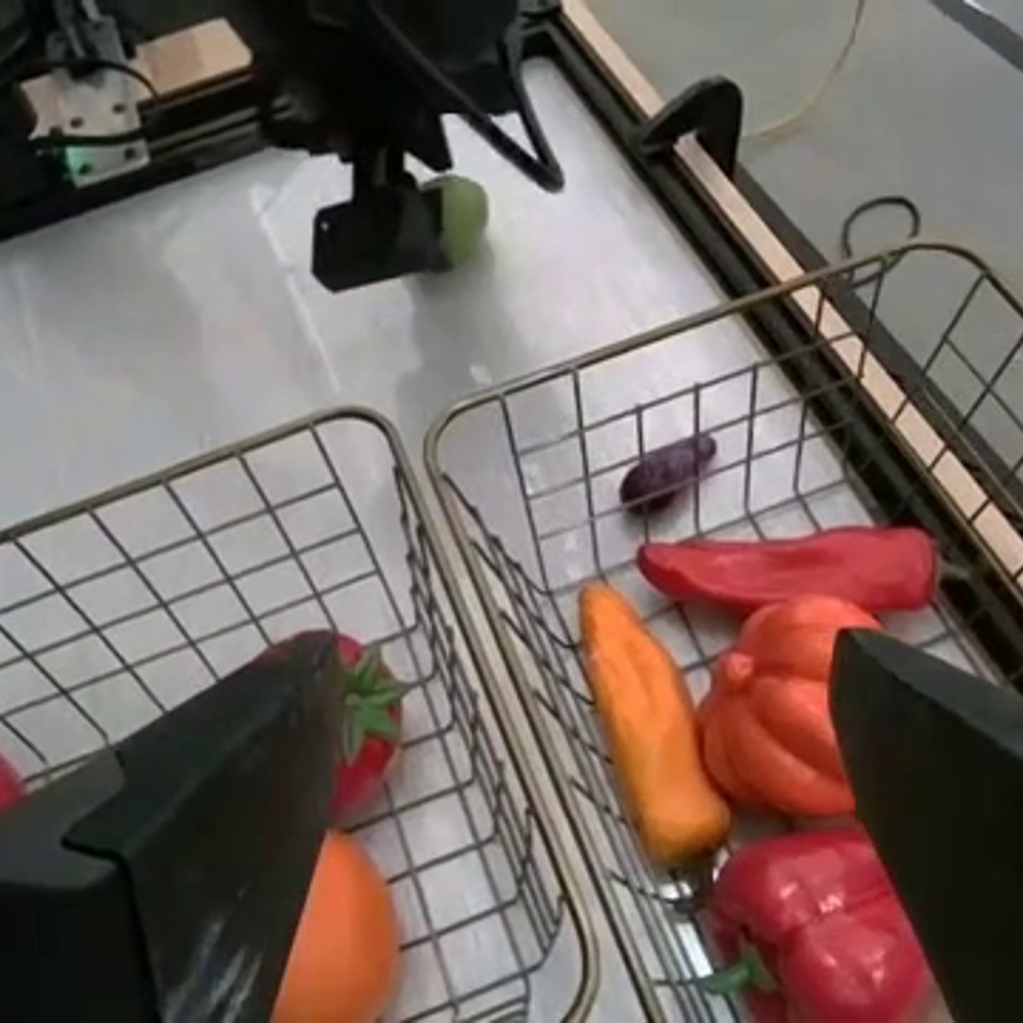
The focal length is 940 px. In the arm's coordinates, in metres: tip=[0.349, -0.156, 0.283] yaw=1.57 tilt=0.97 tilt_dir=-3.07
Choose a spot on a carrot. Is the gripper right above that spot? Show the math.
Carrot: pixel (677, 808)
Where the gripper would land: (608, 946)
Error right in the picture ≈ 0.028 m
Error up in the picture ≈ 0.064 m
Picture right, in the arm's axes = (cos(yaw), sin(yaw)) = (cos(1.57), sin(1.57)) = (0.001, 1.000)
Picture up, in the arm's axes = (-sin(yaw), cos(yaw)) = (-1.000, 0.001)
Move = error right × picture right + error up × picture up = 0.028 × (0.001, 1.000) + 0.064 × (-1.000, 0.001) = (-0.064, 0.028) m
Goal = tip + move = (0.349, -0.156) + (-0.064, 0.028) = (0.285, -0.128) m
Length of the move = √((-0.064)² + 0.028²) = 0.070 m
Lined up (within 0.02 m)? 0.070 ≥ 0.02, so no
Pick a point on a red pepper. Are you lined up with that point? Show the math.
Red pepper: pixel (868, 566)
Where the gripper would land: (608, 946)
Error right in the picture ≈ 0.114 m
Error up in the picture ≈ 0.156 m
Picture right, in the arm's axes = (cos(yaw), sin(yaw)) = (cos(1.57), sin(1.57)) = (0.001, 1.000)
Picture up, in the arm's axes = (-sin(yaw), cos(yaw)) = (-1.000, 0.001)
Move = error right × picture right + error up × picture up = 0.114 × (0.001, 1.000) + 0.156 × (-1.000, 0.001) = (-0.156, 0.114) m
Goal = tip + move = (0.349, -0.156) + (-0.156, 0.114) = (0.193, -0.042) m
Length of the move = √((-0.156)² + 0.114²) = 0.193 m
Lined up (within 0.02 m)? 0.193 ≥ 0.02, so no
